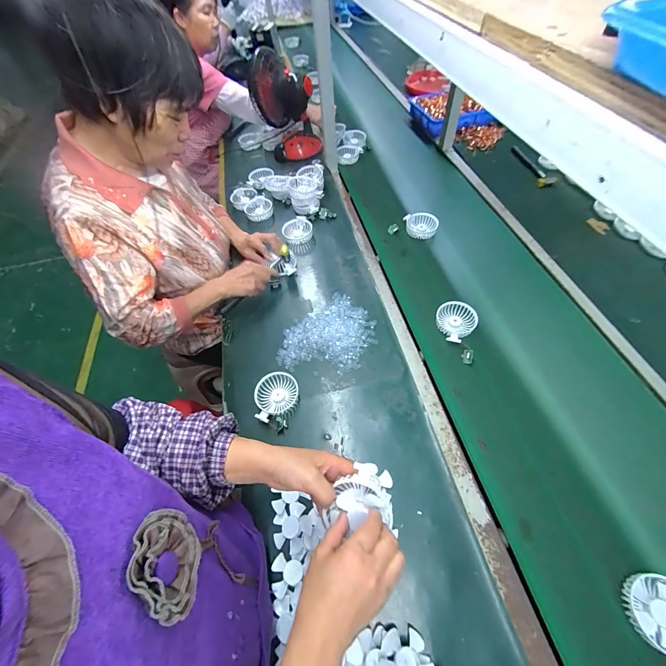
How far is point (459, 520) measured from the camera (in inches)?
20.02

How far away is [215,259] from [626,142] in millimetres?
769

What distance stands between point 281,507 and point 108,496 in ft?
1.202

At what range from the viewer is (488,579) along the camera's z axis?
1.522 ft

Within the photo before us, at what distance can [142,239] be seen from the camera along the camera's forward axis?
0.622 meters

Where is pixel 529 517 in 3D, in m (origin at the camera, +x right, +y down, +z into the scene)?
(0.335, 0.315, 0.518)

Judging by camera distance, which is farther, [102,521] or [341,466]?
[341,466]

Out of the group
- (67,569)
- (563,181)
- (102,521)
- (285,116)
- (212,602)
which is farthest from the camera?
(285,116)

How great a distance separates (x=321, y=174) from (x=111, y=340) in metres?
0.921

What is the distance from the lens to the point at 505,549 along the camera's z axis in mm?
492

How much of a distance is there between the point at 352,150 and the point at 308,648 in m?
1.386

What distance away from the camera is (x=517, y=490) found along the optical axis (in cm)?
54.1

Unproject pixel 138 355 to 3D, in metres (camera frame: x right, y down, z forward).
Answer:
(-0.674, 0.079, 1.050)

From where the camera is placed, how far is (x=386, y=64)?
6.786 feet

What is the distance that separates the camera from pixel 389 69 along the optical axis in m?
2.029

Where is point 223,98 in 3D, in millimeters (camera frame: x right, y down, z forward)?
(-451, -963, 1247)

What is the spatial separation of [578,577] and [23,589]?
0.666 meters

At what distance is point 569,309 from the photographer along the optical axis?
765 mm

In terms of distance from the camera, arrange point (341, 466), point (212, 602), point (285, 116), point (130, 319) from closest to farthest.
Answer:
point (212, 602)
point (341, 466)
point (130, 319)
point (285, 116)

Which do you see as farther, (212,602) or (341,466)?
(341,466)

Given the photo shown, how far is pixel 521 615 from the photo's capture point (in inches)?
17.64

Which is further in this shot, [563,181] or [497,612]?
[563,181]

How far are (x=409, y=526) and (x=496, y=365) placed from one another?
1.218 feet
